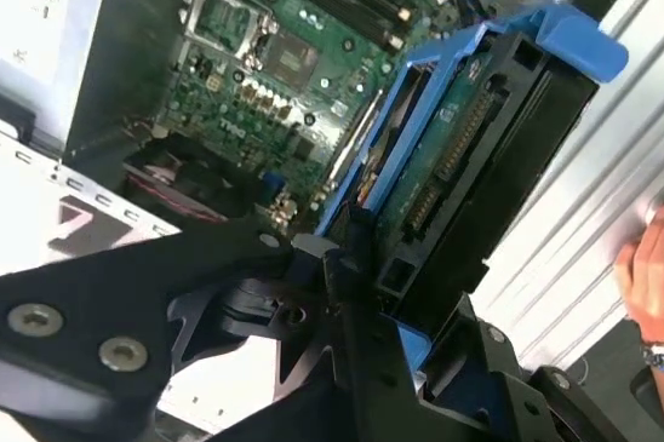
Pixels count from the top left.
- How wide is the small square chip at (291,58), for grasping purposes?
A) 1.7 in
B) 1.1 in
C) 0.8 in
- A)
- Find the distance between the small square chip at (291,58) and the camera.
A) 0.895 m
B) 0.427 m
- B)
